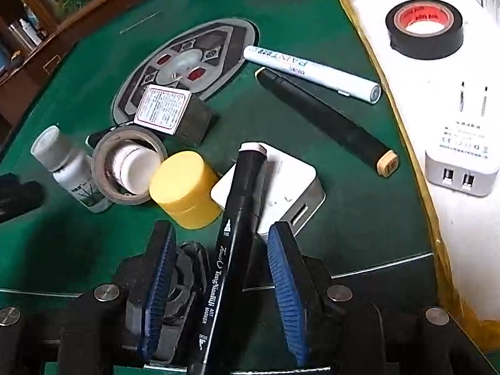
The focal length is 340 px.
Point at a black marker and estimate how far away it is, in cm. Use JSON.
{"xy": [243, 207], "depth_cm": 16.1}
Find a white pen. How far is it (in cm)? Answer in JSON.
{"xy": [321, 75], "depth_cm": 23.1}
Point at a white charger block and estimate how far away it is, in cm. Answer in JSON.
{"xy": [294, 194], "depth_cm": 16.4}
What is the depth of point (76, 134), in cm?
40.3
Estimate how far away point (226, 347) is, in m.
0.150
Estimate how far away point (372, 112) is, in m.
0.200
